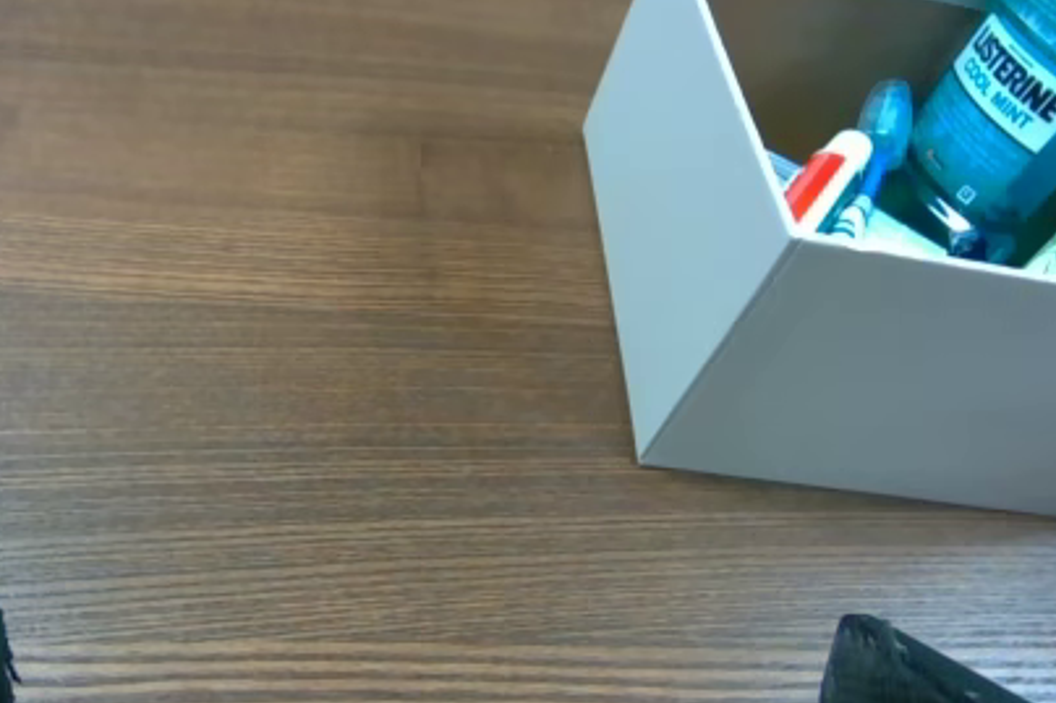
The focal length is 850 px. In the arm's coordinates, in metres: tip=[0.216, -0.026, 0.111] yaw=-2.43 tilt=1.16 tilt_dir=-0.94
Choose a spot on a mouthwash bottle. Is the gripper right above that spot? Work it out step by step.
Mouthwash bottle: pixel (1046, 79)
Spot straight below the gripper: below the image
Error right in the image ≈ 0.230 m
Error up in the image ≈ 0.233 m
Image right, in the arm's axes = (cos(yaw), sin(yaw)) = (cos(-2.43), sin(-2.43)) = (-0.757, -0.653)
Image up, in the arm's axes = (-sin(yaw), cos(yaw)) = (0.653, -0.757)
Move = error right × image right + error up × image up = 0.230 × (-0.757, -0.653) + 0.233 × (0.653, -0.757) = (-0.022, -0.327) m
New position = tip + move = (0.216, -0.026) + (-0.022, -0.327) = (0.194, -0.353) m
Length of the move = √((-0.022)² + (-0.327)²) = 0.328 m
Lined up (within 0.02 m)? 0.328 ≥ 0.02, so no
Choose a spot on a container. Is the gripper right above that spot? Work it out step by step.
Container: pixel (892, 380)
Spot straight below the gripper: below the image
Error right in the image ≈ 0.146 m
Error up in the image ≈ 0.113 m
Image right, in the arm's axes = (cos(yaw), sin(yaw)) = (cos(-2.43), sin(-2.43)) = (-0.757, -0.653)
Image up, in the arm's axes = (-sin(yaw), cos(yaw)) = (0.653, -0.757)
Move = error right × image right + error up × image up = 0.146 × (-0.757, -0.653) + 0.113 × (0.653, -0.757) = (-0.037, -0.181) m
New position = tip + move = (0.216, -0.026) + (-0.037, -0.181) = (0.179, -0.207) m
Length of the move = √((-0.037)² + (-0.181)²) = 0.185 m
Lined up (within 0.02 m)? 0.185 ≥ 0.02, so no
